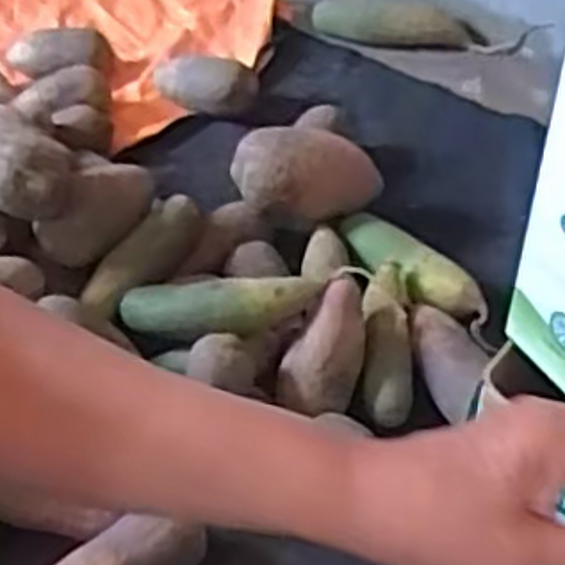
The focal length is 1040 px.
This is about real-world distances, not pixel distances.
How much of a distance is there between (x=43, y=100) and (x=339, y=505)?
96.5 cm

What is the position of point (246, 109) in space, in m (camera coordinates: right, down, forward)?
(-0.042, -0.206, 1.288)

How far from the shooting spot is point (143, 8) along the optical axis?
1.472 m

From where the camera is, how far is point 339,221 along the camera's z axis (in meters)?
1.121

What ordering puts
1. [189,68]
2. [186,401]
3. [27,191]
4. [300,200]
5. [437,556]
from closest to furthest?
[437,556] → [186,401] → [27,191] → [300,200] → [189,68]

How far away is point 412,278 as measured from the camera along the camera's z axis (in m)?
1.038

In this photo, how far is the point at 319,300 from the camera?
951 millimetres

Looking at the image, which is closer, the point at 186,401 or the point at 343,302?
the point at 186,401

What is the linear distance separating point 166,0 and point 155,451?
1175 millimetres

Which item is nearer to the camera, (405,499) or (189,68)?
(405,499)

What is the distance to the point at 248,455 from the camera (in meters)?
0.376

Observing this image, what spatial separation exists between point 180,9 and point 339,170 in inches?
18.61

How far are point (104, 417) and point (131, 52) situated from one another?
1.097 metres

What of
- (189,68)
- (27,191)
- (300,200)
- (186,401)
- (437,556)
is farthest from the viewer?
(189,68)

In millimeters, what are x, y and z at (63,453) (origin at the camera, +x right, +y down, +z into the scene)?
(-81, 63, 380)

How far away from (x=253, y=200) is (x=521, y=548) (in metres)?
0.789

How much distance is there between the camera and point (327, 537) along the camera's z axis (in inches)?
14.37

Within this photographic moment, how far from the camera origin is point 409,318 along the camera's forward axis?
0.984 meters

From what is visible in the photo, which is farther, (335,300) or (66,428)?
(335,300)

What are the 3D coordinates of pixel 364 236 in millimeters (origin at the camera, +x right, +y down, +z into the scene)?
(86, -48, 1098)

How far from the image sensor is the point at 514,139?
1260 mm

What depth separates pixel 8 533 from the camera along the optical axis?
35.38 inches

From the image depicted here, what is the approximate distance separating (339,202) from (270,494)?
2.430 feet
